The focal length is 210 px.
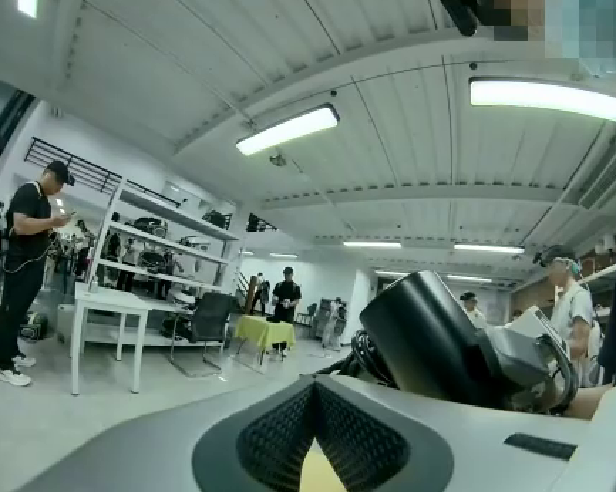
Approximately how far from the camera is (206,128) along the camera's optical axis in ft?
7.97

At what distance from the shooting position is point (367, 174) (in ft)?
9.74

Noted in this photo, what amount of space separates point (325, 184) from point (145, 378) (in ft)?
11.55

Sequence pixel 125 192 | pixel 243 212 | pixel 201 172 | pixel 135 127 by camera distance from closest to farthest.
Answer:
1. pixel 125 192
2. pixel 135 127
3. pixel 201 172
4. pixel 243 212

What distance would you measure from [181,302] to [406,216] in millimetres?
4035

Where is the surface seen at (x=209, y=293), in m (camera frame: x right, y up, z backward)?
(-1.099, -0.514, -2.241)

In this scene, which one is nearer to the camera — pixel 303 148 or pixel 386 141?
pixel 386 141

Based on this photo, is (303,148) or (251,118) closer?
(251,118)

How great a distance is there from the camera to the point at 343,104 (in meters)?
1.96

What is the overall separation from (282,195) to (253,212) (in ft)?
2.44

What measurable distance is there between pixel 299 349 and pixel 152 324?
3083mm

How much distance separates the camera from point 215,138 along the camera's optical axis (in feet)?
9.08

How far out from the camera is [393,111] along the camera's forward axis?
1.89 meters

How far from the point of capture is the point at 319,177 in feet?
10.95

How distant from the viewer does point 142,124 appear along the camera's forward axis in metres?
2.52

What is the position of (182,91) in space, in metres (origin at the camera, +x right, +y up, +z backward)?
(-1.386, 1.769, -2.001)

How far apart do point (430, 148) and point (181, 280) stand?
11.417 ft

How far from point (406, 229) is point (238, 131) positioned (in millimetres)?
3663

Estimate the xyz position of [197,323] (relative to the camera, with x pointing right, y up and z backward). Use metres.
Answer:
(-1.264, -0.852, -2.177)

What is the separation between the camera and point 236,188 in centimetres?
401.1

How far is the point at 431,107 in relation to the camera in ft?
5.57

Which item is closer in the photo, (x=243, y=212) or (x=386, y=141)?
(x=386, y=141)

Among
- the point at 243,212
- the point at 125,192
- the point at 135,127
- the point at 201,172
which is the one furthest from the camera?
the point at 243,212
